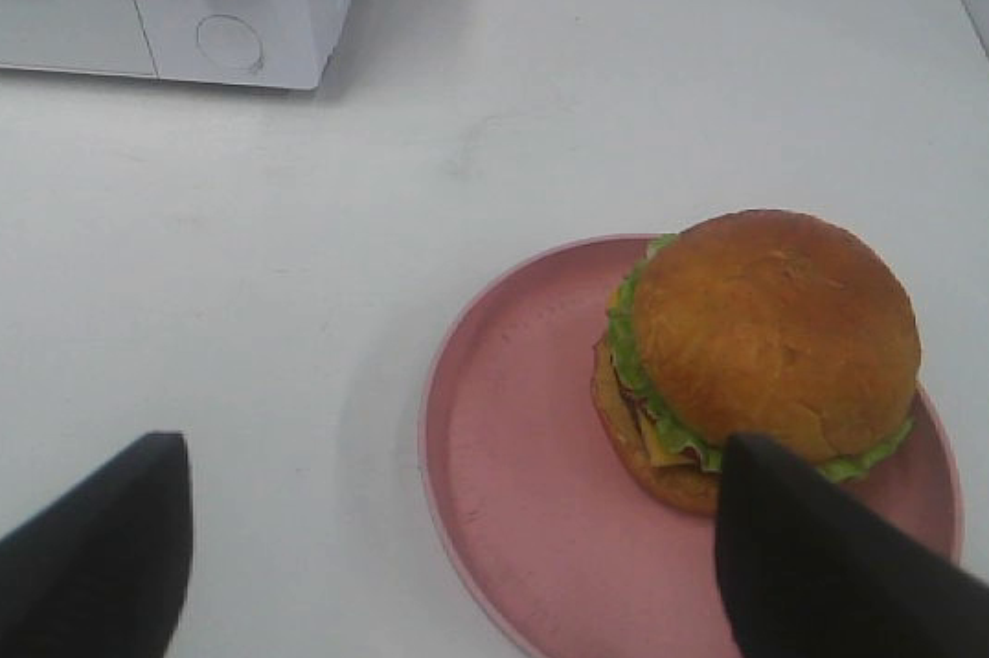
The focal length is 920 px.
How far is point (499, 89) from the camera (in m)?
0.551
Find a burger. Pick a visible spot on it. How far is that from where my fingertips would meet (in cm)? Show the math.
Where the fingertips would meet: pixel (459, 495), depth ≈ 12.0 cm
Burger: pixel (771, 337), depth ≈ 31.0 cm
Forward = object depth − fingertip depth = 31.0 − 12.0 = 19.0 cm
Right of the fingertips ≈ 10.5 cm
Down from the fingertips ≈ -0.4 cm
Total distance = √(forward² + right² + down²) = √(19.0² + 10.5² + (-0.4)²) = 21.7 cm
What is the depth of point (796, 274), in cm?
32.0
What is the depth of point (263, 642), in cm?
34.3
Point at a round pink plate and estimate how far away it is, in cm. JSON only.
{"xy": [513, 460], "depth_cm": 38.8}
